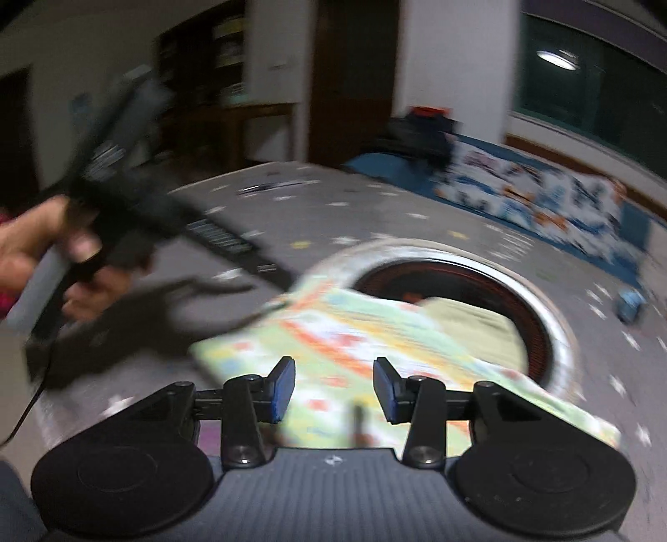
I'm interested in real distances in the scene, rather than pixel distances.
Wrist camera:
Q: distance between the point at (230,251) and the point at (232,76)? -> 11.8 ft
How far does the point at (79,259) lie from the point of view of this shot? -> 0.5 ft
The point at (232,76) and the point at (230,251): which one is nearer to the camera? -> The point at (230,251)
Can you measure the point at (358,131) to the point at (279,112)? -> 2.4 ft
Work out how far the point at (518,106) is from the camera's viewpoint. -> 6.3 ft
